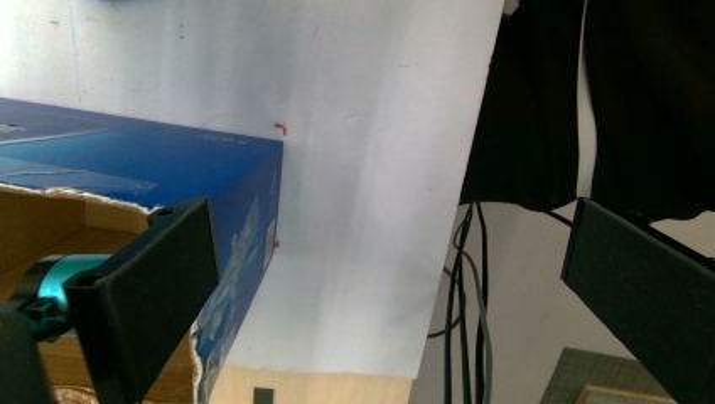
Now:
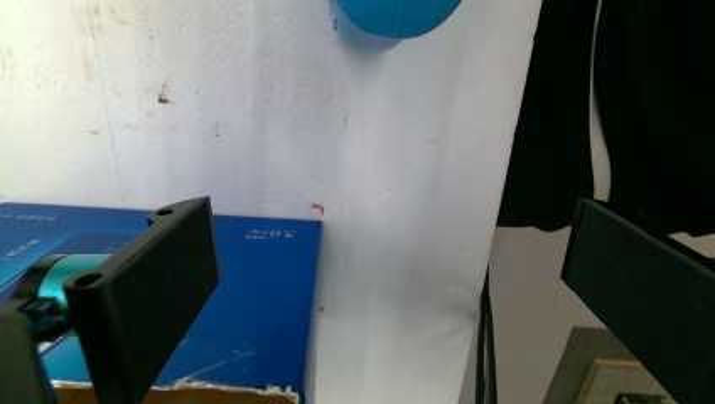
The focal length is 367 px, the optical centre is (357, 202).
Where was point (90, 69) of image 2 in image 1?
out of view
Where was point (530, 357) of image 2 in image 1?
[517, 376]
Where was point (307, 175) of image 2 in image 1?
[271, 91]
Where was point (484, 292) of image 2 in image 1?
[452, 243]
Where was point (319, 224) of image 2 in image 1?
[280, 145]
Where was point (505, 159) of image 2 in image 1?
[479, 91]
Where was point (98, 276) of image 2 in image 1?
on the gripper
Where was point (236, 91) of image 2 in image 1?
out of view
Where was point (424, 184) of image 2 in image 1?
[392, 112]
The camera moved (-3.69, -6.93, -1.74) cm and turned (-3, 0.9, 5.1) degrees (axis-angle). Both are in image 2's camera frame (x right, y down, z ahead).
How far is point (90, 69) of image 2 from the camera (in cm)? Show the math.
Match in image 1: out of view, so can't triangulate
Depth by eye ≈ 24.8 cm
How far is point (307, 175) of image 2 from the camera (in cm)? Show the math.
Match in image 1: (271, 91)
Lens distortion: small
With the camera's turn undone = (271, 91) rotated by (3, -0.9, -5.1) degrees = (253, 78)
Disparity in y = 78 − 175 = -97 px
Pixels from centre = 78 − 202 = -124 px
Depth = (focal length × move down − pixels from centre × move ahead) ÷ disparity = (367 × (-6.93) − (-124) × (-1.74)) ÷ (-97) = (-2543.31 − 215.76) ÷ (-97) = -2759.07 ÷ (-97) = 28.4 cm
